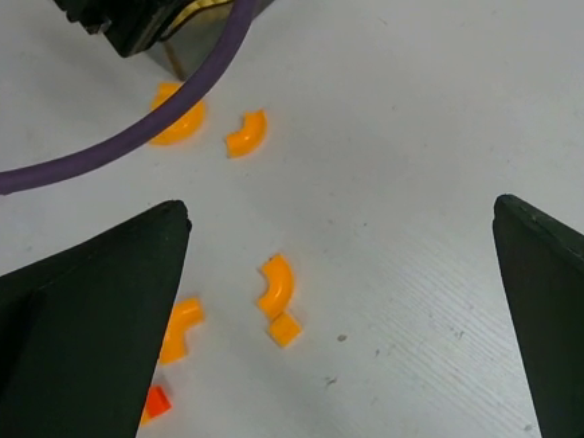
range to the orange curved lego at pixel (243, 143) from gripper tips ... 25.5 cm
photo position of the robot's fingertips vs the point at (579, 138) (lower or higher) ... lower
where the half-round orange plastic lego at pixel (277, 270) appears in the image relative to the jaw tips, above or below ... below
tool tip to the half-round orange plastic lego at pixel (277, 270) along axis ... 8.2 cm
